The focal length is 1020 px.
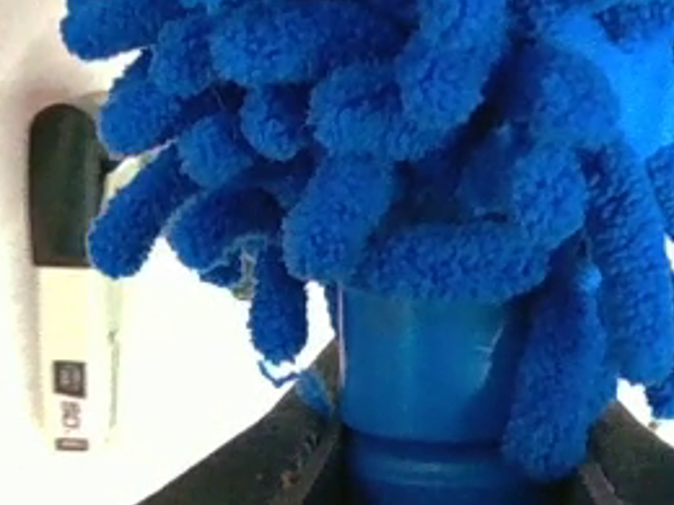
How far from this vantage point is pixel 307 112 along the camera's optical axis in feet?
0.326

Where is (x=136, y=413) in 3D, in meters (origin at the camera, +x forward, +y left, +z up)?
(0.465, 0.087, -0.071)

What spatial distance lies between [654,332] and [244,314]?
374 millimetres

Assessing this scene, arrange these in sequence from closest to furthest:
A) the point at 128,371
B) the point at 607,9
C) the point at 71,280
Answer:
the point at 607,9, the point at 71,280, the point at 128,371

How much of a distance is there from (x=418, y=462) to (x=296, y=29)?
4.5 cm

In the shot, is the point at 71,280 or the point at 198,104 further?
the point at 71,280

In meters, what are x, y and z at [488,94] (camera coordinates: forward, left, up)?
(0.092, -0.014, 0.014)

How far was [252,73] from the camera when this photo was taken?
3.77 inches

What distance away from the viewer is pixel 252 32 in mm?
94

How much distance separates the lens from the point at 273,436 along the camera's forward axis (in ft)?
0.346

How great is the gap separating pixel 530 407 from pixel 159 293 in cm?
37.2

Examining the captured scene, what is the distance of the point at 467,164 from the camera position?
0.312ft

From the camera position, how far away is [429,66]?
8.7 cm

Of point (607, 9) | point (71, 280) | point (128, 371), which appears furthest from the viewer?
point (128, 371)

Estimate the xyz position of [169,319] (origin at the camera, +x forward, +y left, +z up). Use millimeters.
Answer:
(463, 73, -30)

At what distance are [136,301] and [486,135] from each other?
38.3 centimetres

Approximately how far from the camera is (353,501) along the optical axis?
0.109 metres

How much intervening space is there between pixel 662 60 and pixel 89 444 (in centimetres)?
37.5

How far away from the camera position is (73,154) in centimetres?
40.4

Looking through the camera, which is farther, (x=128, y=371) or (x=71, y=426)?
(x=128, y=371)

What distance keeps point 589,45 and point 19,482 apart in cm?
42.9

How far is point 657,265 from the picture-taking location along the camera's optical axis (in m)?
0.094
